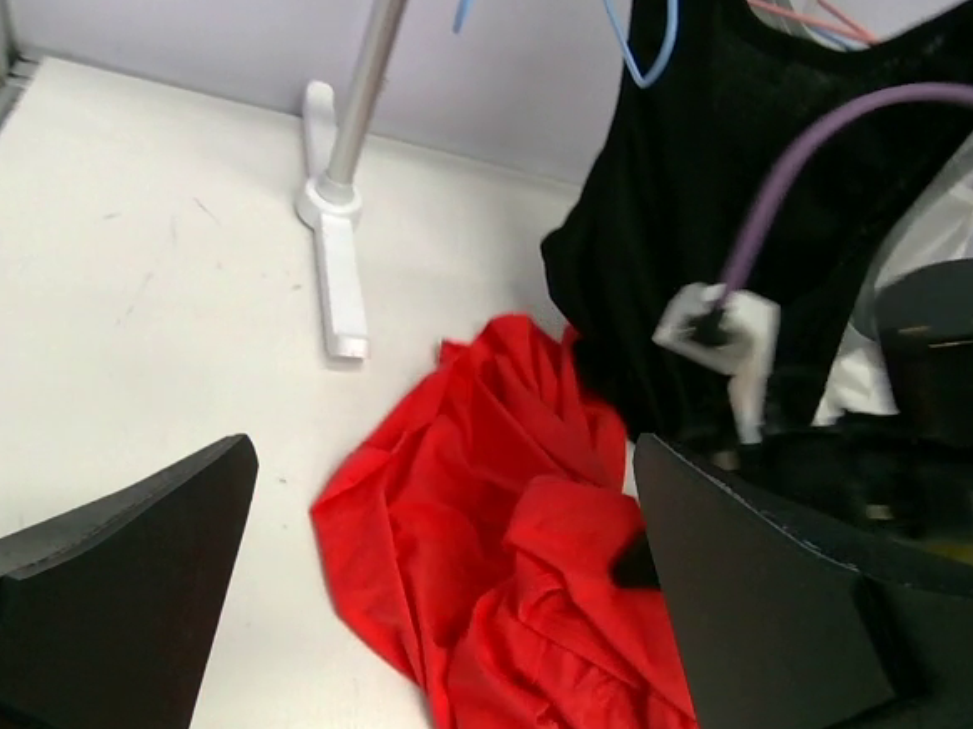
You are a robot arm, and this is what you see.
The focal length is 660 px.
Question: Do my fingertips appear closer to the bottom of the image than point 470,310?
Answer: Yes.

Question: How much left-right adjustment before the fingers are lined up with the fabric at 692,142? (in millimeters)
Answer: Best guess: 187 mm right.

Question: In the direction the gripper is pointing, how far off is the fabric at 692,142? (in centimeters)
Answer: I'd say 37.1 cm.

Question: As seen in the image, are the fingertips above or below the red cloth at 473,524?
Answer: The fingertips appear above the red cloth at 473,524 in the image.

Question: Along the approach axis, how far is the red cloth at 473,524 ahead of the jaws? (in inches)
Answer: Roughly 5.1 in ahead of the tips.

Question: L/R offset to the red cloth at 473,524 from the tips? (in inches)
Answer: Should be 0.7 in right.

